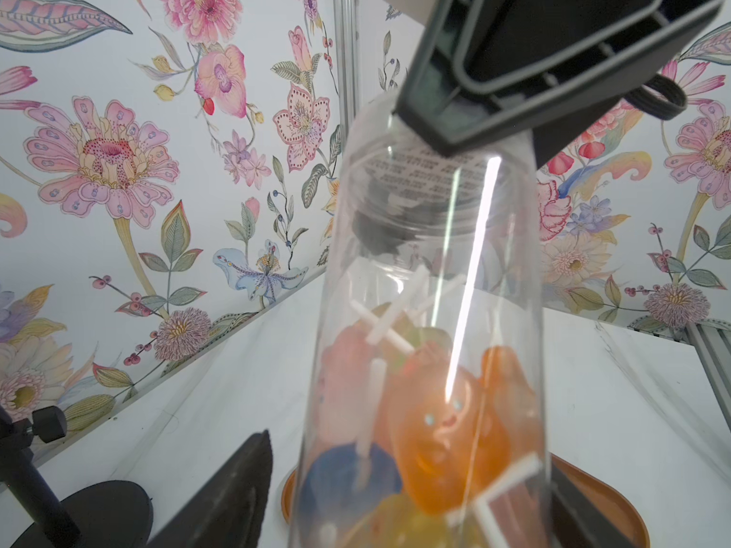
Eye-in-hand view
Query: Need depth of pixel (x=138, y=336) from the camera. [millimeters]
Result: 490 mm
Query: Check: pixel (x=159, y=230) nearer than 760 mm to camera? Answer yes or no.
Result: yes
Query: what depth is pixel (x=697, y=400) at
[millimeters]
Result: 407 mm
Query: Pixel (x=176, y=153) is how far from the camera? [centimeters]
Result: 48.3 cm
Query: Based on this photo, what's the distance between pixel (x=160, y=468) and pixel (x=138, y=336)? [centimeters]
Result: 18.8 cm
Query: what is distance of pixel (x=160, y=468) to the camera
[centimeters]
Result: 38.2 cm
